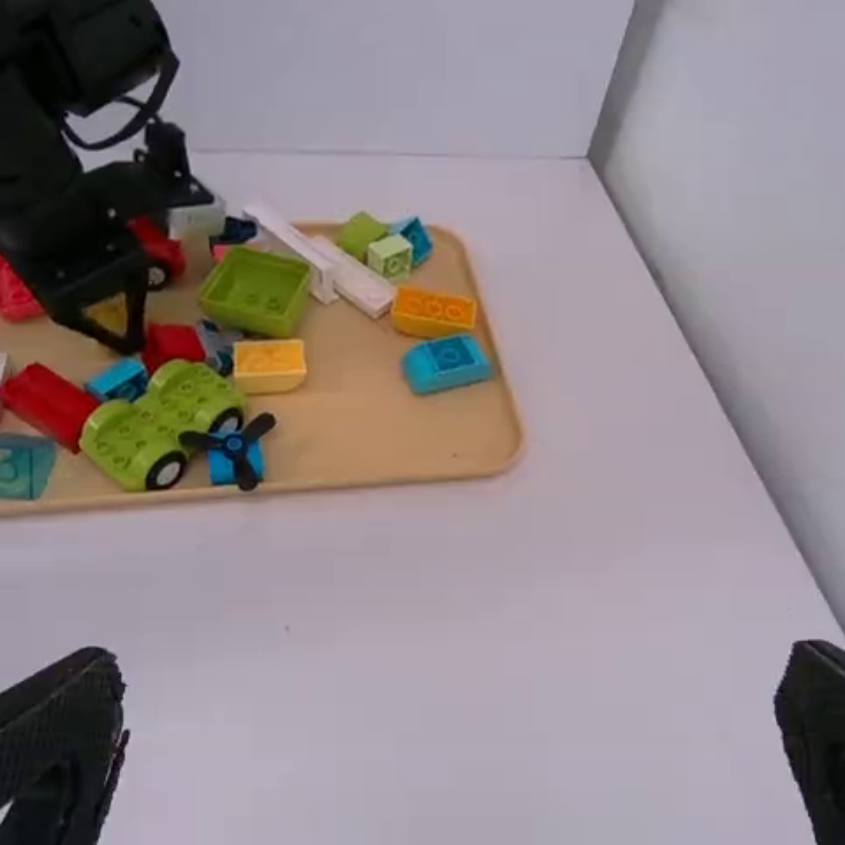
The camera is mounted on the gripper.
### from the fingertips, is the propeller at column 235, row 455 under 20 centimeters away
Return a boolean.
False

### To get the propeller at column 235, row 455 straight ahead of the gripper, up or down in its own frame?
Down

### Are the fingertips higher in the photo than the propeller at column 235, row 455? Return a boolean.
False

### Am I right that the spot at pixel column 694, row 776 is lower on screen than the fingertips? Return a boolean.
True

